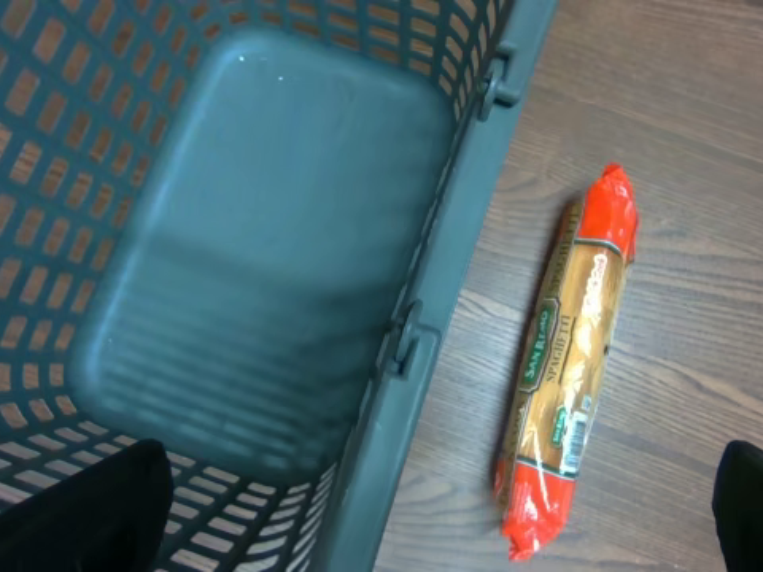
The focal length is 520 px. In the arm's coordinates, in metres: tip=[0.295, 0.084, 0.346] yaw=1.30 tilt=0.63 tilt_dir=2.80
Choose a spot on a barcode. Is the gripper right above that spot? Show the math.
Barcode: at (579, 423)
Going straight down, the gripper lands at: (412, 398)
Gap right in the picture ≈ 0.126 m
Gap up in the picture ≈ -0.017 m
Picture right, in the arm's axes = (cos(yaw), sin(yaw)) = (cos(1.30), sin(1.30)) = (0.267, 0.964)
Picture up, in the arm's axes = (-sin(yaw), cos(yaw)) = (-0.964, 0.267)
Move = gap right × picture right + gap up × picture up = 0.126 × (0.267, 0.964) + (-0.017) × (-0.964, 0.267) = (0.050, 0.117) m
Goal = tip + move = (0.295, 0.084) + (0.050, 0.117) = (0.345, 0.201) m
Length of the move = √(0.050² + 0.117²) = 0.127 m
Lined up (within 0.02 m)? 0.127 ≥ 0.02, so no
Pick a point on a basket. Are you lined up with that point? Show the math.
Basket: at (212, 164)
Going straight down, the gripper lands at: (412, 398)
Gap right in the picture ≈ -0.175 m
Gap up in the picture ≈ 0.195 m
Picture right, in the arm's axes = (cos(yaw), sin(yaw)) = (cos(1.30), sin(1.30)) = (0.267, 0.964)
Picture up, in the arm's axes = (-sin(yaw), cos(yaw)) = (-0.964, 0.267)
Move = gap right × picture right + gap up × picture up = -0.175 × (0.267, 0.964) + 0.195 × (-0.964, 0.267) = (-0.235, -0.117) m
Goal = tip + move = (0.295, 0.084) + (-0.235, -0.117) = (0.060, -0.033) m
Length of the move = √((-0.235)² + (-0.117)²) = 0.263 m
Lined up (within 0.02 m)? 0.263 ≥ 0.02, so no
